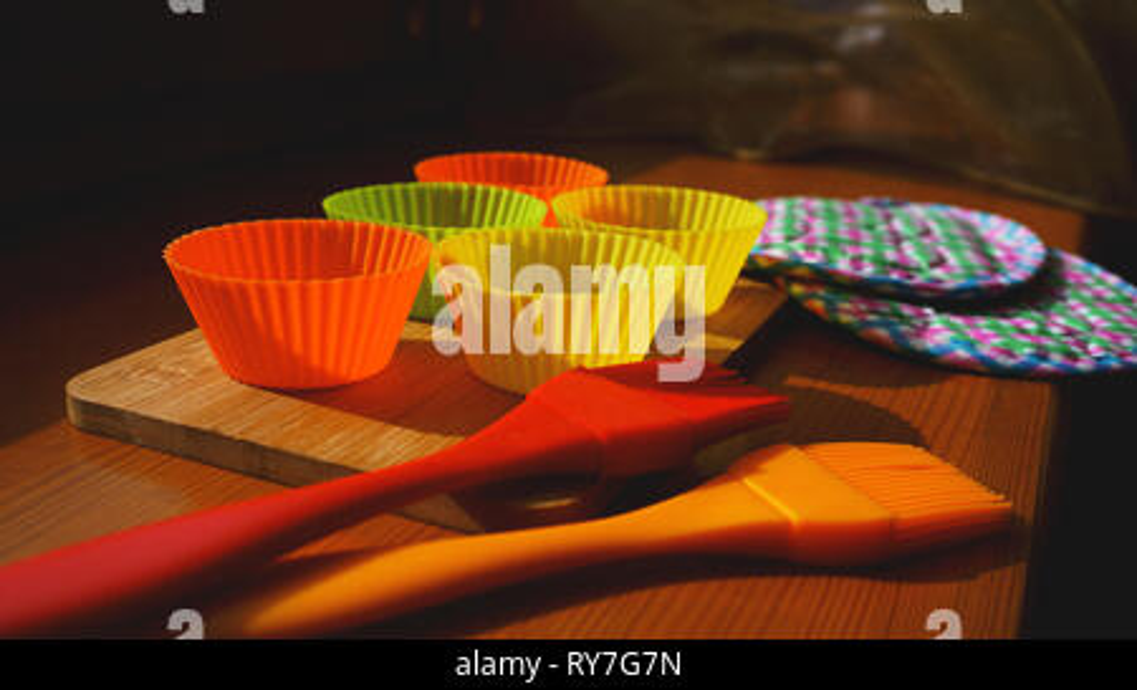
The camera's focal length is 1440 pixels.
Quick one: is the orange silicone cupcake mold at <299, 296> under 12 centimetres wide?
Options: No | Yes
Yes
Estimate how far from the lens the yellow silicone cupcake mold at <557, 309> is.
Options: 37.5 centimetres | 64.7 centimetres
37.5 centimetres
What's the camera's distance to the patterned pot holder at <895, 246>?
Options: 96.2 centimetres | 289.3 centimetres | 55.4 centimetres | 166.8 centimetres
55.4 centimetres
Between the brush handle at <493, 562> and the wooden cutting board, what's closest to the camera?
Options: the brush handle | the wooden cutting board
the brush handle
